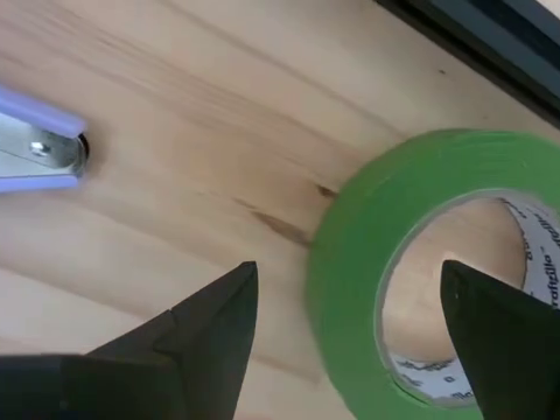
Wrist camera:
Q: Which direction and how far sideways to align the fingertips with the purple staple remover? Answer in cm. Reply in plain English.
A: Estimate: 9.5 cm left.
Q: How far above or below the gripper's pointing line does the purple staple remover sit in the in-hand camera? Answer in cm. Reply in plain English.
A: Go 3.7 cm up.
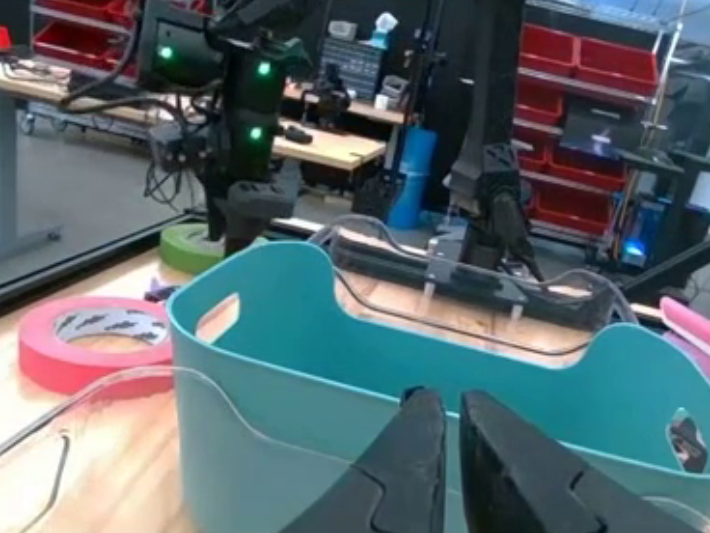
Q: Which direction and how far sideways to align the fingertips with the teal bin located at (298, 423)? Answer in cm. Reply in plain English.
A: Estimate: 4.9 cm left.
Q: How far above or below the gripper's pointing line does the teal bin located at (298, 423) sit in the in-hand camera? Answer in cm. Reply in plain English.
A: Go 6.4 cm down.
